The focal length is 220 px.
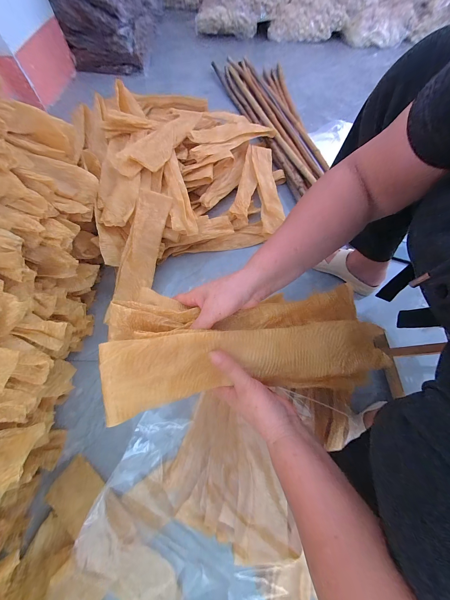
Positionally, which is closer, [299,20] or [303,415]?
[303,415]

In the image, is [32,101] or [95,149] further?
[32,101]

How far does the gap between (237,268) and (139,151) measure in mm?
438

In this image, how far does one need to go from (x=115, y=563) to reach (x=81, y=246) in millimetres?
621

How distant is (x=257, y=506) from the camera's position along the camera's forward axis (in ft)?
1.163

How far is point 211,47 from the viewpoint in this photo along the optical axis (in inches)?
52.78

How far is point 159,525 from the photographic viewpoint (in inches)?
15.79

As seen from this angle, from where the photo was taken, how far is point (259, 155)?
799 mm

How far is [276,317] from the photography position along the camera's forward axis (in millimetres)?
317

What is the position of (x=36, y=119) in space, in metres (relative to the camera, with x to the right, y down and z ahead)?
(-0.369, -0.354, 0.432)

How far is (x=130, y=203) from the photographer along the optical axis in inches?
23.44

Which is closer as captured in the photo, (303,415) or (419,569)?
(419,569)

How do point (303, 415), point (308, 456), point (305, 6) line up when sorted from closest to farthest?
point (308, 456), point (303, 415), point (305, 6)

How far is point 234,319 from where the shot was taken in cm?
30.3

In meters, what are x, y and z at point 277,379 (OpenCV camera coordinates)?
(0.073, 0.110, 0.307)

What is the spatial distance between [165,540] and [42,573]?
8.15 inches

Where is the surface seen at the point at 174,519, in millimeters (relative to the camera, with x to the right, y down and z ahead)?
(-92, 399, 401)

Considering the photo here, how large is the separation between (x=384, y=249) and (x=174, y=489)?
691 millimetres

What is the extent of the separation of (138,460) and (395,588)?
404 millimetres

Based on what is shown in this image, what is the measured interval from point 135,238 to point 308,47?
68.88 inches

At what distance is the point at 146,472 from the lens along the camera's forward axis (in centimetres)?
43.1

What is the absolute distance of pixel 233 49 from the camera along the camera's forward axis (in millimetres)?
1370

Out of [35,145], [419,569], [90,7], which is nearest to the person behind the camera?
[419,569]
